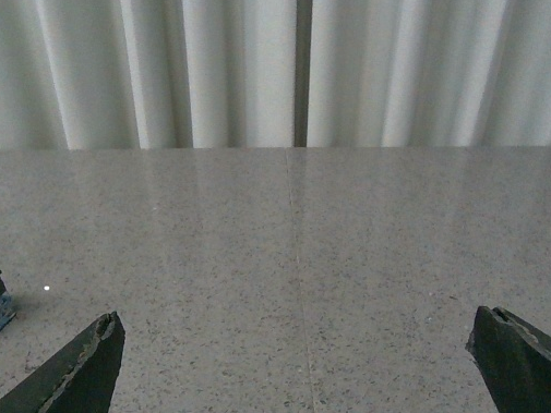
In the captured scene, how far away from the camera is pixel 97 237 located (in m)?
0.43

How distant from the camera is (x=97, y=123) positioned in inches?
26.53

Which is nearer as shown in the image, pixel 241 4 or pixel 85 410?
pixel 85 410

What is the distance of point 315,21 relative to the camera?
23.81 inches

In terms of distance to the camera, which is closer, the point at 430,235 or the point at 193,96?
the point at 430,235

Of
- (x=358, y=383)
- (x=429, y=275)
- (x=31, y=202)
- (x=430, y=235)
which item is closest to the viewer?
(x=358, y=383)

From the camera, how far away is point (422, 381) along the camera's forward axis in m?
0.28

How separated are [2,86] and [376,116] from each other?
57.0 cm

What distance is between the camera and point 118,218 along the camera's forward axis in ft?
1.52

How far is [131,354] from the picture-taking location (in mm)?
292

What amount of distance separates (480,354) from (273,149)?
0.56 meters

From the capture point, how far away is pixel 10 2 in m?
0.60

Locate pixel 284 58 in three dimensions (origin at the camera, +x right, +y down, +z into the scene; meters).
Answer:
(0.012, -0.210, 0.626)

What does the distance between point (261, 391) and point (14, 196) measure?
16.10 inches

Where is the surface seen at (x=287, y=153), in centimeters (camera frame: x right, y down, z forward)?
(1.7, -7.7, 64.1)

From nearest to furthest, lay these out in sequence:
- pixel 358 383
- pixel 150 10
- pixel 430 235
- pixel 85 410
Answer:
pixel 85 410 < pixel 358 383 < pixel 430 235 < pixel 150 10

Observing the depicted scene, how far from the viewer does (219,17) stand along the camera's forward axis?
60.9 centimetres

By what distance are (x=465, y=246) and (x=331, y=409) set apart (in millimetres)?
239

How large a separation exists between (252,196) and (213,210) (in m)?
0.06

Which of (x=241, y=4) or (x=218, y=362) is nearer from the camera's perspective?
(x=218, y=362)

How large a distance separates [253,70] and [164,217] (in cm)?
28.8

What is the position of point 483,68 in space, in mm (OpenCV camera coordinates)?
(300, -199, 651)

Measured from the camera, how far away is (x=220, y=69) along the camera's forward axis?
637 mm
